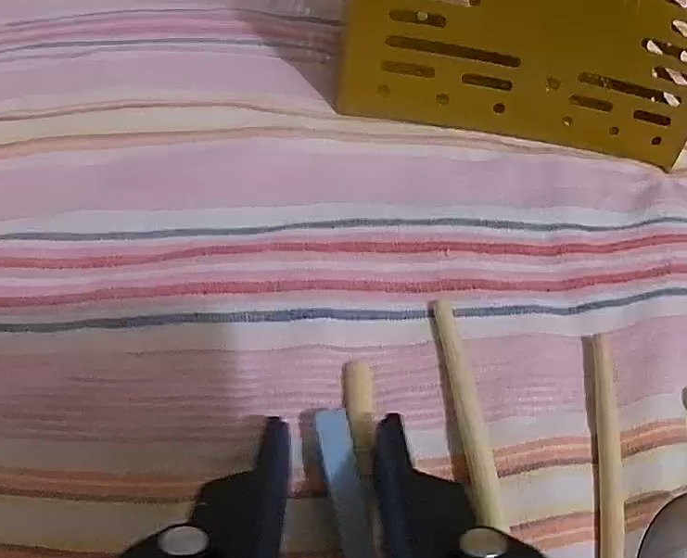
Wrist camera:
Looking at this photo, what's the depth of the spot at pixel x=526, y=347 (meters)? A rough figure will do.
0.15

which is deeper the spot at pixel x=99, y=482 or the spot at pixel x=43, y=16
spot at pixel x=43, y=16

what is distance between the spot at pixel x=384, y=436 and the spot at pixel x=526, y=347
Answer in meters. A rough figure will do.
0.06

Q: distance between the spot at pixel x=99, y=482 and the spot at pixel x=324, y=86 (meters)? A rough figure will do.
0.17

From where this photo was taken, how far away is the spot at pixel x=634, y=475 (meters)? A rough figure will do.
0.13

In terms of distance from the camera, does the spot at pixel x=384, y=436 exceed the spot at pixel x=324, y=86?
Nope.

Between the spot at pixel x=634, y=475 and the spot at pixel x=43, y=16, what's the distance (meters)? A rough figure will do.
0.31

